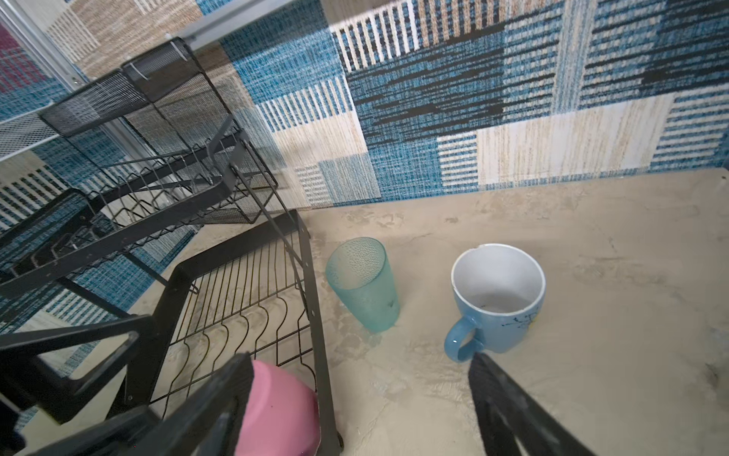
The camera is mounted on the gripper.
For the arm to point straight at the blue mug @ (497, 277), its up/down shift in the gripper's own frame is 0.10 metres down.
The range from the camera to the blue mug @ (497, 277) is 0.31 metres.
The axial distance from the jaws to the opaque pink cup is 0.07 metres.
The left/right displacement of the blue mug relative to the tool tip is 0.16 metres right.
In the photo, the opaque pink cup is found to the left of the gripper.
